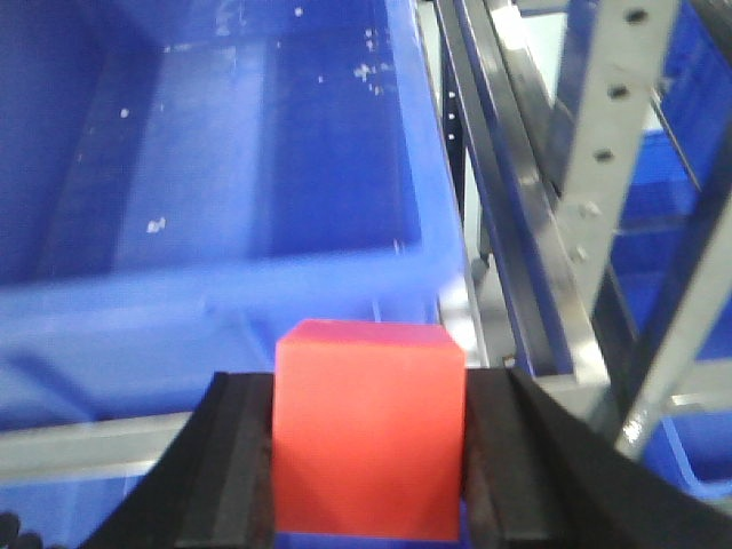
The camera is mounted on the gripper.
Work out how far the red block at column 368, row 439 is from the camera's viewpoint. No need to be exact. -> The depth is 10 centimeters.
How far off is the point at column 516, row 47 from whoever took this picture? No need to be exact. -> Maybe 58 centimeters.
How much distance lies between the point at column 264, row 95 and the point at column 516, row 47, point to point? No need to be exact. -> Around 26 centimeters, point to point.
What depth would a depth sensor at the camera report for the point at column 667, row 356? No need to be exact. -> I'd estimate 42 centimeters.
